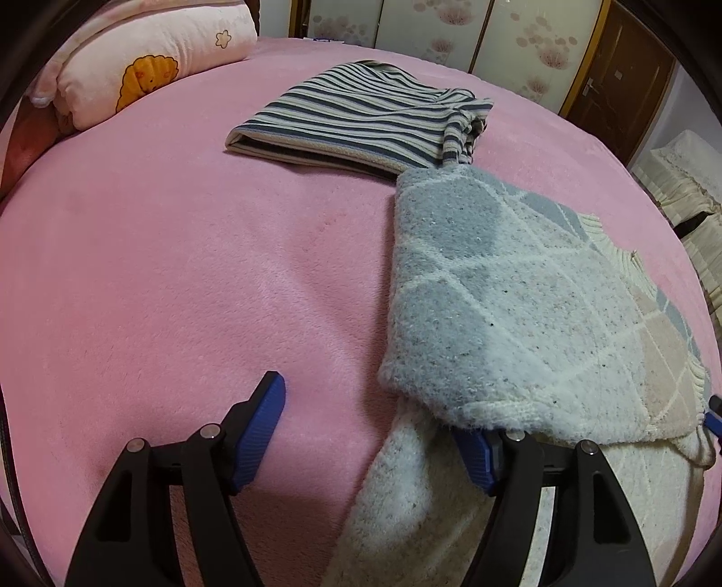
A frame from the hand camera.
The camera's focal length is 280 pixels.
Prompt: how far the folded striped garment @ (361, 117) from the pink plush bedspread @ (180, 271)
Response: about 8.0 inches

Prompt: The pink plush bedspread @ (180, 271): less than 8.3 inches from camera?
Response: yes

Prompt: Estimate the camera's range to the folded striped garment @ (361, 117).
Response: about 8.5 inches

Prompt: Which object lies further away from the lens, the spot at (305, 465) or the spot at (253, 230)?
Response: the spot at (253, 230)

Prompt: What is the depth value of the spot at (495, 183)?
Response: about 6.8 inches

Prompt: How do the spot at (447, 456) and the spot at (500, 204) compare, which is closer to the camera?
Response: the spot at (447, 456)

